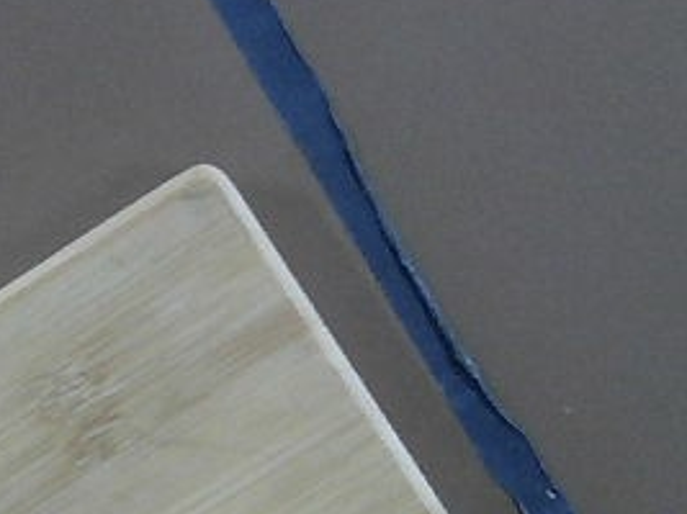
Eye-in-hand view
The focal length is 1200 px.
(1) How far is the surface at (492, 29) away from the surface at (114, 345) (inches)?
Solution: 3.6 in
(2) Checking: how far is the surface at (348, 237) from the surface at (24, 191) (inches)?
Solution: 2.4 in
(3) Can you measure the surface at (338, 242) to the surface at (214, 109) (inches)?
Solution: 1.3 in
